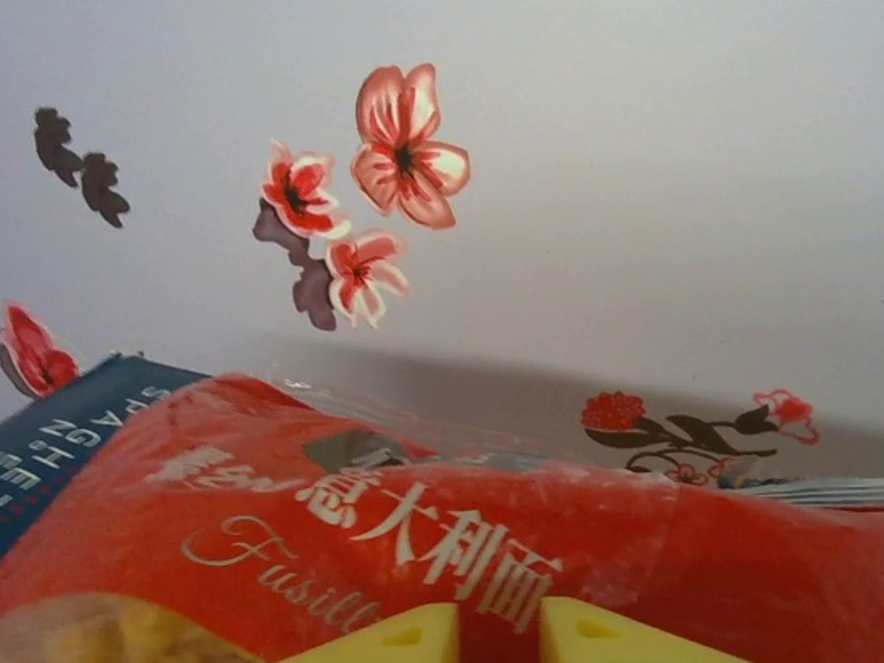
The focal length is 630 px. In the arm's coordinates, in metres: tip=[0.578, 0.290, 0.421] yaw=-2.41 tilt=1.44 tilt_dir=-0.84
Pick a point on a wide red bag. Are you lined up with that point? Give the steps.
Wide red bag: at (454, 530)
Going straight down, the gripper lands at: (499, 630)
Offset right in the picture ≈ -0.007 m
Offset up in the picture ≈ 0.014 m
Picture right, in the arm's axes = (cos(yaw), sin(yaw)) = (cos(-2.41), sin(-2.41)) = (-0.744, -0.668)
Picture up, in the arm's axes = (-sin(yaw), cos(yaw)) = (0.668, -0.744)
Move = offset right * picture right + offset up * picture up = -0.007 * (-0.744, -0.668) + 0.014 * (0.668, -0.744) = (0.015, -0.006) m
New position = tip + move = (0.578, 0.290) + (0.015, -0.006) = (0.593, 0.284) m
Length of the move = sqrt(0.015^2 + (-0.006)^2) = 0.016 m
Lined up (within 0.02 m)? 0.016 < 0.02, so yes
